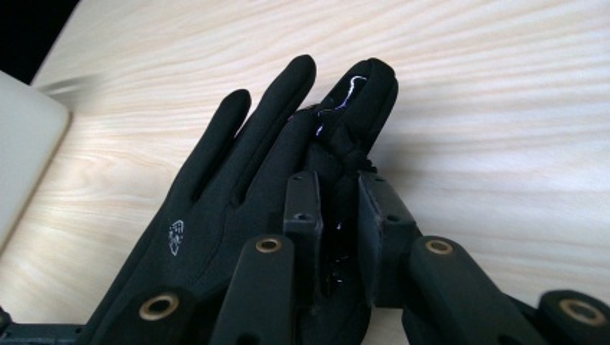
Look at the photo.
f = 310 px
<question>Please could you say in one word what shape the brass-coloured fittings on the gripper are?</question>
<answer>Round</answer>
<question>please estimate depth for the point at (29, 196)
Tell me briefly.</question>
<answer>Close to 13.9in.</answer>
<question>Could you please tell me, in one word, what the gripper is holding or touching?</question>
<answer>Glove</answer>
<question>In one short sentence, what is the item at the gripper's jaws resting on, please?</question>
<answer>It is resting on a light surface with a wood grain pattern.</answer>
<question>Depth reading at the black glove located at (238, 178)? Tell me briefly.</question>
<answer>Estimated at 4.7in.</answer>
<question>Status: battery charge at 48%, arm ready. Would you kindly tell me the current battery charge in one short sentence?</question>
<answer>The battery charge is at 48%.</answer>
